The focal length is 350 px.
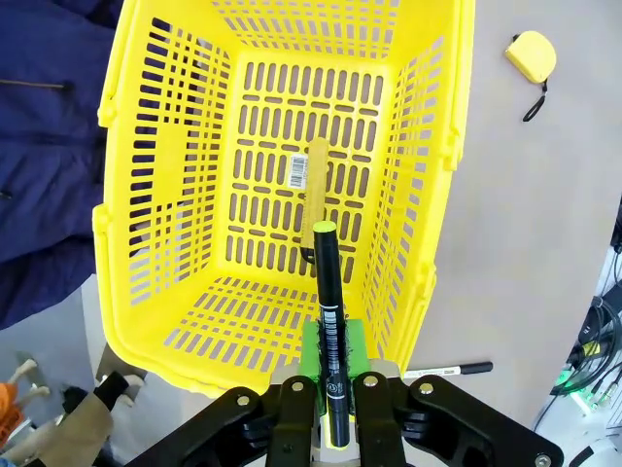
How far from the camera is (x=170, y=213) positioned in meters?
0.329

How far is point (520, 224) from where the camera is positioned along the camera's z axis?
0.386 m

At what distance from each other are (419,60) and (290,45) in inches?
5.99

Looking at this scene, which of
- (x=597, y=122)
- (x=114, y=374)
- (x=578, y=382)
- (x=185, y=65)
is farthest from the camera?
(x=114, y=374)

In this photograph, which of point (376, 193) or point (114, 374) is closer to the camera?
point (376, 193)

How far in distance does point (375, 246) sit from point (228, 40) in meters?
0.277

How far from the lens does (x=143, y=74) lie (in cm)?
26.1

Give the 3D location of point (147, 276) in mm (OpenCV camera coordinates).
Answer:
(-155, 39, 312)

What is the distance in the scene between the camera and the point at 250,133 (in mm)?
405

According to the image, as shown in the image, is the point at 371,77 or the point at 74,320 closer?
the point at 371,77

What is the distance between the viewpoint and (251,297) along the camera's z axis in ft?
1.303

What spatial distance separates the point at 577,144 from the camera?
1.145 ft

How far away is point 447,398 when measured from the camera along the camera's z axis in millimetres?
91

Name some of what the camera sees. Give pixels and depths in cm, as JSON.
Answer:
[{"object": "pen", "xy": [328, 302], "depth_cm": 13.0}, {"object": "utility knife", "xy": [315, 190], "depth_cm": 39.0}]

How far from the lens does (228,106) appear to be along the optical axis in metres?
0.393

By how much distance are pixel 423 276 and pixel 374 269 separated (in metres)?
0.136

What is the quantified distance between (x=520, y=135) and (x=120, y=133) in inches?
16.71

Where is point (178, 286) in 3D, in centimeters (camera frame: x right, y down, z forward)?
(-14.4, 5.5, 36.7)
